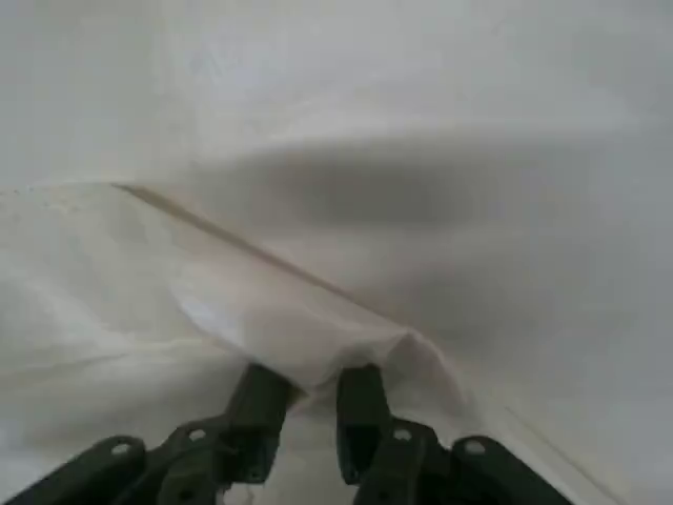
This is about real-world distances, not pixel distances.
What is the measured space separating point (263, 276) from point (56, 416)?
97 millimetres

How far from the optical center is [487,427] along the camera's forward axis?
6.41 inches

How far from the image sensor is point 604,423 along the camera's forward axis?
166 millimetres

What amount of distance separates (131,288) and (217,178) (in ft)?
0.169

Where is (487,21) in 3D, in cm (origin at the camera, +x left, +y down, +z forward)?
(-4.8, -7.6, 13.0)

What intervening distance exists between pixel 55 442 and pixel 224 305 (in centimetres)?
8.9

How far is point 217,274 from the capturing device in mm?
147

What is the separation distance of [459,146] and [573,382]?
0.343ft

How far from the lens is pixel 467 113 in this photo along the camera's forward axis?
0.449 ft

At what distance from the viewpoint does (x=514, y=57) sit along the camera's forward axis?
133 mm

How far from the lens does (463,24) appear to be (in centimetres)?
13.0

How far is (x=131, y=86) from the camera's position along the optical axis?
13.6cm

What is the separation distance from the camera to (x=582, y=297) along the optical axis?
15.2cm

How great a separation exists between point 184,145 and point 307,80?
1.88 inches

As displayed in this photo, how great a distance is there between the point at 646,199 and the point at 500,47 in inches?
2.95

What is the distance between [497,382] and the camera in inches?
6.33

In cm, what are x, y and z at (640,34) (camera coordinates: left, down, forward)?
(-9.7, -7.2, 13.0)

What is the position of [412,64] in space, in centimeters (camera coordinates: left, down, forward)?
(-2.4, -6.3, 13.3)
